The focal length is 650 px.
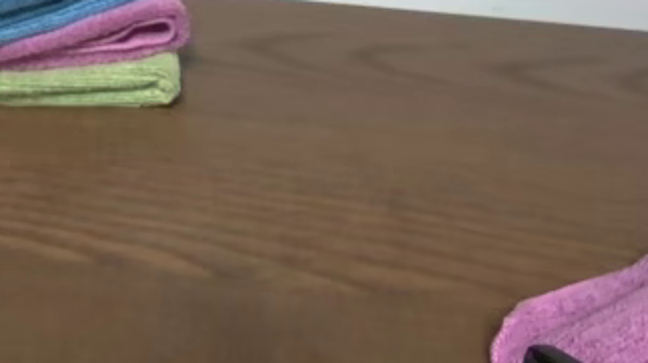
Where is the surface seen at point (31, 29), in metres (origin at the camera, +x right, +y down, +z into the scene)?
(-0.183, -0.095, 0.380)

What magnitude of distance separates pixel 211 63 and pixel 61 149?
15.0 centimetres

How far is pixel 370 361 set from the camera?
293 millimetres

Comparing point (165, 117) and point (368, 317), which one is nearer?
point (368, 317)

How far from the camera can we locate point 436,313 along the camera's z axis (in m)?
0.32

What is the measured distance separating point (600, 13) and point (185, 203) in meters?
0.47

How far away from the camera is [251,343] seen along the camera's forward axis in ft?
0.95

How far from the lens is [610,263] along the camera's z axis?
1.213 feet

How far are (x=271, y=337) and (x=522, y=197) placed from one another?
0.19 m

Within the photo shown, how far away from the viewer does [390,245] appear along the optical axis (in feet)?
1.17

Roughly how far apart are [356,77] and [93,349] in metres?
0.30

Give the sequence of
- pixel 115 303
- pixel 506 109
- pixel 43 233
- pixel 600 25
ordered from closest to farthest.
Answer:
pixel 115 303 < pixel 43 233 < pixel 506 109 < pixel 600 25

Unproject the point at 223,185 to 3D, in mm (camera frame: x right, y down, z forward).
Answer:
(-59, 2, 374)

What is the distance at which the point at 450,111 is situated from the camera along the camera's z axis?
1.552 feet

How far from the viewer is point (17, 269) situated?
11.73 inches

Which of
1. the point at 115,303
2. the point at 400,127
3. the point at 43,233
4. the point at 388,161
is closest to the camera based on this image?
the point at 115,303

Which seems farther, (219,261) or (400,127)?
(400,127)

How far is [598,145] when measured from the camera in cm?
46.4

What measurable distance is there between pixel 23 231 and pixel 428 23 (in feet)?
1.31

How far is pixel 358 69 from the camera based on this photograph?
505mm

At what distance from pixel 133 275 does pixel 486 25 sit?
41.9cm

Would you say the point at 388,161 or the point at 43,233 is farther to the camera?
the point at 388,161

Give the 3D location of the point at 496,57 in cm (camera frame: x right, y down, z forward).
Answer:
(13.6, -10.1, 55.3)
